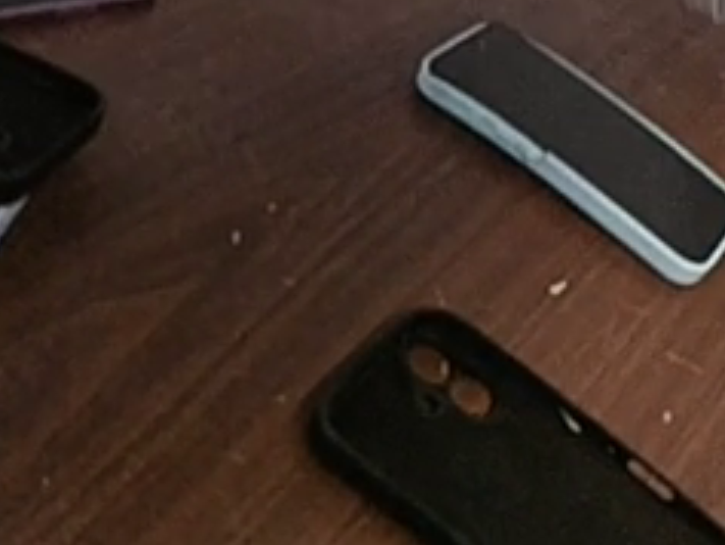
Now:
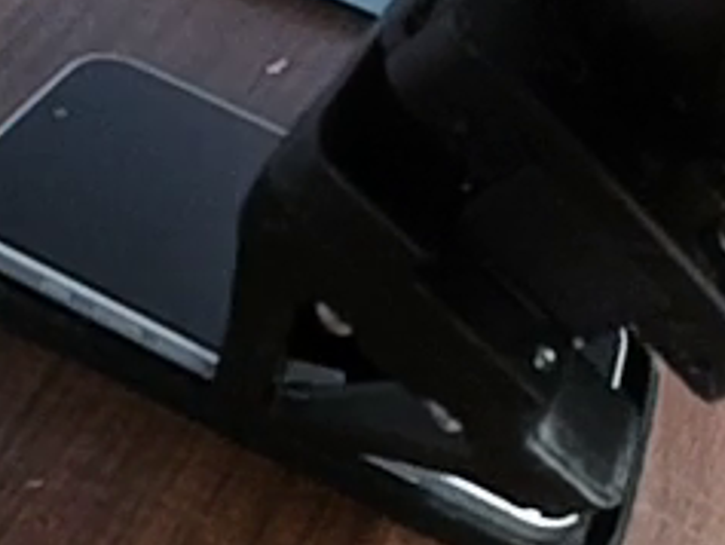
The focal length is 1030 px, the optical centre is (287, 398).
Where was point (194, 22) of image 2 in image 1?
[503, 233]
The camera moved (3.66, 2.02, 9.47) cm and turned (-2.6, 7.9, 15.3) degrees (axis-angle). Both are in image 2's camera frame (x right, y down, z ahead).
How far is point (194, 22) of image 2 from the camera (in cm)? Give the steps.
Match in image 1: (503, 233)
Lens distortion: too large to triangulate
Depth by eye ≈ 29.9 cm
